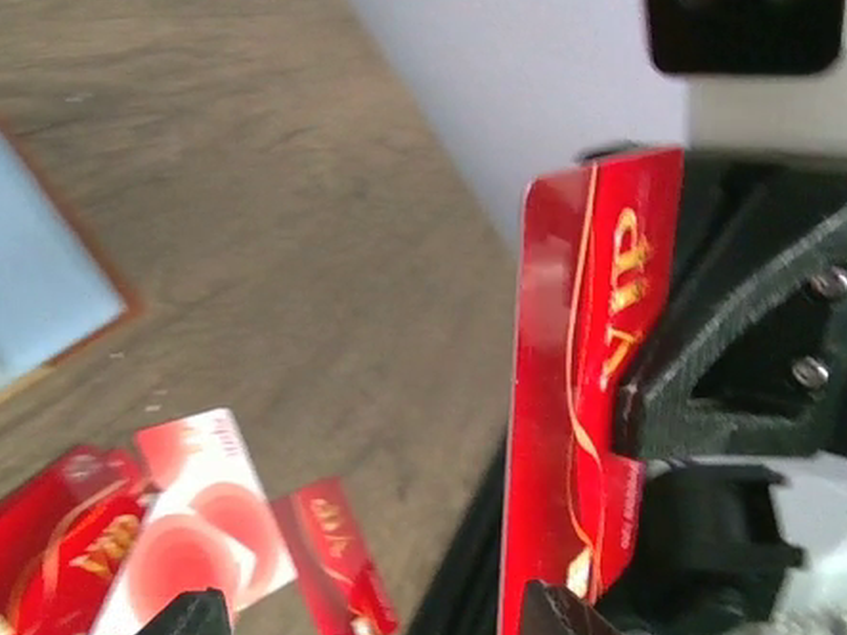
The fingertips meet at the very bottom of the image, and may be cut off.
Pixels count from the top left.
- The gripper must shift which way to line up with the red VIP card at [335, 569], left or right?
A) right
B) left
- B
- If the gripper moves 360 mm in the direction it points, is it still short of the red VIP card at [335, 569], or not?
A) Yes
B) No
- B
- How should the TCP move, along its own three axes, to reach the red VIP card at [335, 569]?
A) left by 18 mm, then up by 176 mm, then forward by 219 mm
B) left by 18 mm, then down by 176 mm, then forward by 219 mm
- B
